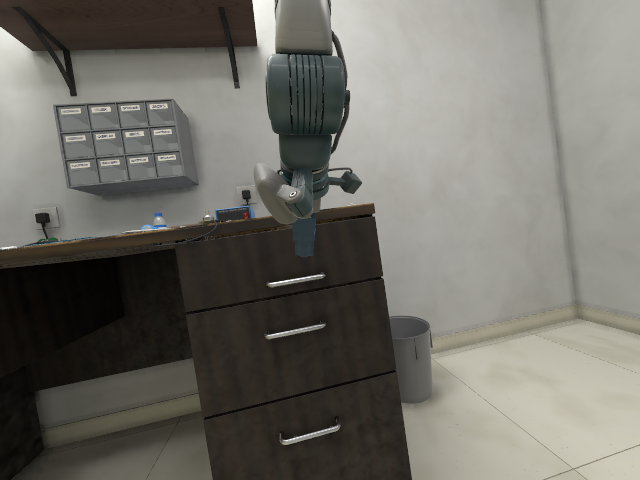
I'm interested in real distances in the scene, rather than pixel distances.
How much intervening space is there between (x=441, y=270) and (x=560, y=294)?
77.2 cm

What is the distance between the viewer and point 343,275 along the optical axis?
0.56 metres

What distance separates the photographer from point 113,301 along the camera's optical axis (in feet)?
3.19

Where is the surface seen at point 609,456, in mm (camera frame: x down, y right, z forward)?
(582, 779, 660)

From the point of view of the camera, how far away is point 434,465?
704 millimetres

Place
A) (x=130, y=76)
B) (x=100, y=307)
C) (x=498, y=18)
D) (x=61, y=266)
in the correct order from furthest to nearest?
(x=498, y=18) → (x=130, y=76) → (x=100, y=307) → (x=61, y=266)

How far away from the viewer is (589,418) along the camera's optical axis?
780 millimetres

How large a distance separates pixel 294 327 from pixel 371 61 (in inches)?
52.17

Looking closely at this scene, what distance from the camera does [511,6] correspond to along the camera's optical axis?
136.0cm

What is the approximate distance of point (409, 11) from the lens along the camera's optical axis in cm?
126.3

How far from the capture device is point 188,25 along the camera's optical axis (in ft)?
3.23

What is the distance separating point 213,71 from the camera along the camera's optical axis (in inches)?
43.70

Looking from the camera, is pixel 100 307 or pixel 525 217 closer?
pixel 100 307

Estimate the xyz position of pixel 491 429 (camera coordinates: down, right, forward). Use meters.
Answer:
(0.612, 0.554, 0.792)

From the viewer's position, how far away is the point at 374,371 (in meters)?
0.57

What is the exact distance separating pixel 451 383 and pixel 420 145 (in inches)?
44.17

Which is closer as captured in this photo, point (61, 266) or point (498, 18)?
point (61, 266)

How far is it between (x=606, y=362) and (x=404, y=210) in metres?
1.04

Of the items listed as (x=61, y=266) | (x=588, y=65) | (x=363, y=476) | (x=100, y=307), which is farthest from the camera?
(x=588, y=65)

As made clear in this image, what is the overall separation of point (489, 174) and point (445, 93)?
1.621ft

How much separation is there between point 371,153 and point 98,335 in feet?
4.76

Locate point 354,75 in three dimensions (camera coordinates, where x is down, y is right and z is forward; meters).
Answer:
(-0.815, 0.171, 1.216)
